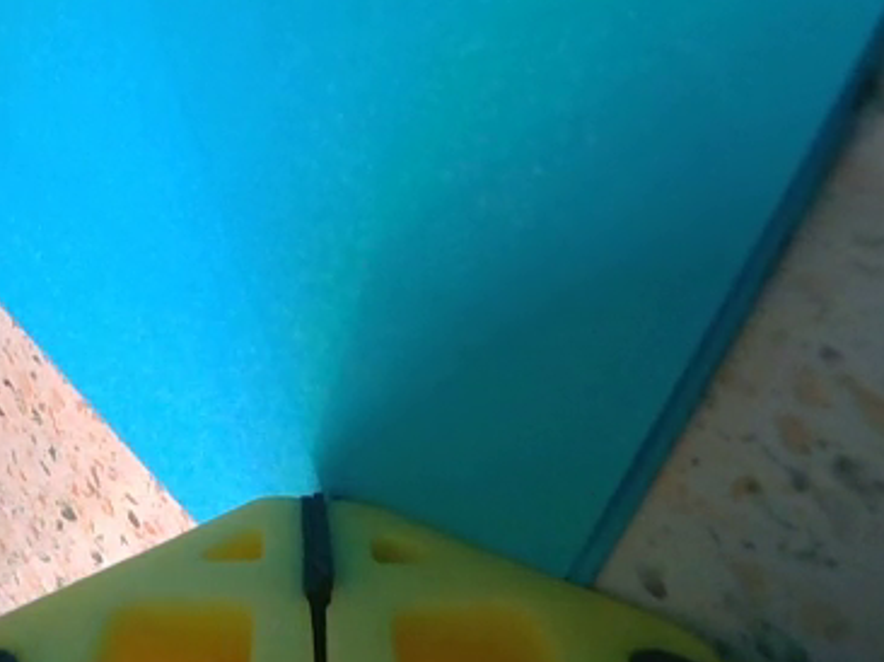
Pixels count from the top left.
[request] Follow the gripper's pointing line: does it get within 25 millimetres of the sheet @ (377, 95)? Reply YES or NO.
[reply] NO
